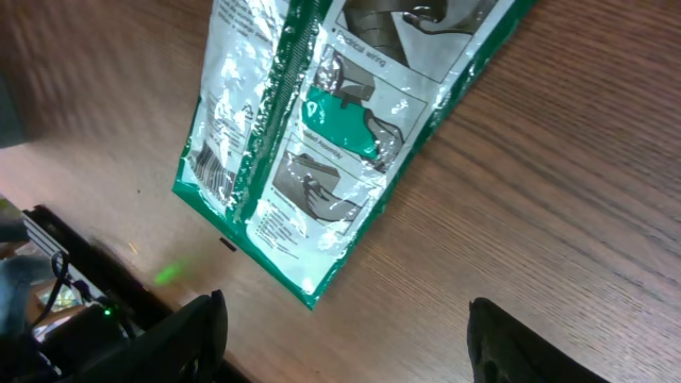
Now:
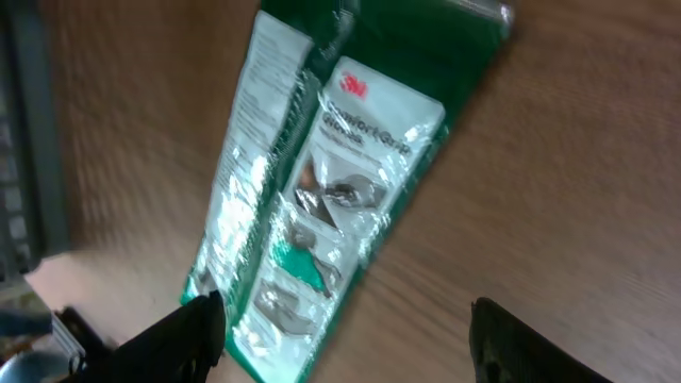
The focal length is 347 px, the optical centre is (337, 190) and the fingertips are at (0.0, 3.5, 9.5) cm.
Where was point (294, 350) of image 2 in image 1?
[325, 239]
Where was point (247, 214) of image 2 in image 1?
[264, 60]
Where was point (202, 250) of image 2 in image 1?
[198, 121]
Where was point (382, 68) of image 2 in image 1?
out of view
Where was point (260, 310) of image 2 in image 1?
[282, 192]
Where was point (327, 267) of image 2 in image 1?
[386, 128]
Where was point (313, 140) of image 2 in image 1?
out of view
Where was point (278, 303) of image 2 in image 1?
[308, 182]
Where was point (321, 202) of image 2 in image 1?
[388, 28]
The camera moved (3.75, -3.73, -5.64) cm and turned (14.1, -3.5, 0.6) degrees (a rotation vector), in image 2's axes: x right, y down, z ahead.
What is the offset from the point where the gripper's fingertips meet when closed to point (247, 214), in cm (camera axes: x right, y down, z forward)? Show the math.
Match in image 1: (264, 60)
Lens distortion: small
Without the rotation = (264, 60) rotated by (-14.1, 3.5, -0.6) degrees = (289, 152)
Shift in y = 152 − 214 = -62 px
Pixels from centre = 152 − 190 = -38 px
Depth = (focal length × move down − pixels from centre × move ahead) / shift = (347 × (-3.73) − (-38) × (-5.64)) / (-62) = (-1294.31 − 214.32) / (-62) = -1508.63 / (-62) = 24.3 cm
Right of the camera = (x − centre x) × depth / focal length = (247 − 337) × 24.3 / 347 = -6.3 cm
Down from the camera = (y − centre y) × depth / focal length = (214 − 190) × 24.3 / 347 = 1.7 cm
Offset = (right, down, depth) − fingertips = (-6.3, 1.7, 24.3) − (0.0, 3.5, 9.5) = (-6.3, -1.8, 14.8) cm
If I closed now, would that point be between the fingertips? no
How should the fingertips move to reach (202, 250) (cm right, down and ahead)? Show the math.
Match in image 1: (198, 121)
Lens distortion: small
Without the rotation = (198, 121) rotated by (-14.1, 3.5, -0.6) degrees = (224, 209)
Shift in y = 209 − 250 = -41 px
Pixels from centre = 209 − 190 = 19 px
Depth = (focal length × move down − pixels from centre × move ahead) / shift = (347 × (-3.73) − 19 × (-5.64)) / (-41) = (-1294.31 − (-107.16)) / (-41) = -1187.15 / (-41) = 29.0 cm
Right of the camera = (x − centre x) × depth / focal length = (202 − 337) × 29.0 / 347 = -11.3 cm
Down from the camera = (y − centre y) × depth / focal length = (250 − 190) × 29.0 / 347 = 5.0 cm
Offset = (right, down, depth) − fingertips = (-11.3, 5.0, 29.0) − (0.0, 3.5, 9.5) = (-11.3, 1.5, 19.5) cm
If I closed now, would that point be between the fingertips? no
